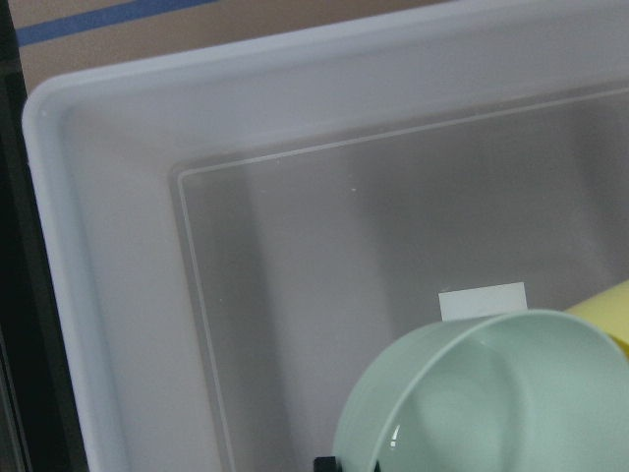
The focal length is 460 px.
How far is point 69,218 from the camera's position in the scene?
151 mm

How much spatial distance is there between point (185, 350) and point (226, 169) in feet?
0.33

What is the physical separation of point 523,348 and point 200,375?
0.16 metres

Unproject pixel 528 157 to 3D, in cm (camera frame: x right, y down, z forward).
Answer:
(11.3, -4.2, 24.1)

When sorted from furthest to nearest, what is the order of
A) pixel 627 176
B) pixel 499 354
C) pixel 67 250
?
pixel 627 176 → pixel 499 354 → pixel 67 250

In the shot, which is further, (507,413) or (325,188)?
(325,188)

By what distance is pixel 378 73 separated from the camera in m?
0.22

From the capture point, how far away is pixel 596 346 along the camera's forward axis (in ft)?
0.60

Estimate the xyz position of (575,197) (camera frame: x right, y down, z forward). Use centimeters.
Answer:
(13.8, -2.2, 24.0)

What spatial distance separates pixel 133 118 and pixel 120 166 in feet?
0.11

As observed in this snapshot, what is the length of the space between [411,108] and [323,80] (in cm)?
5.2

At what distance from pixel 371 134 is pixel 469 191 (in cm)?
6.0

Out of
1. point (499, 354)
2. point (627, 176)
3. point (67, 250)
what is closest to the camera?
point (67, 250)

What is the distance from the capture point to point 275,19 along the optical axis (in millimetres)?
246

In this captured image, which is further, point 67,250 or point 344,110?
point 344,110

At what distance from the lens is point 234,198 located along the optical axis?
0.801 ft

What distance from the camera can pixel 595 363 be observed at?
0.18m

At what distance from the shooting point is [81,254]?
0.506 feet

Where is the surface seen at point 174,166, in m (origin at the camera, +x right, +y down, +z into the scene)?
(-0.075, -0.038, 0.244)

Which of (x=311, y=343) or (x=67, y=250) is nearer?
(x=67, y=250)

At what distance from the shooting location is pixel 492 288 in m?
0.24

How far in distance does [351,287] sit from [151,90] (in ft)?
0.46

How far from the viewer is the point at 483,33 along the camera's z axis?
0.551ft
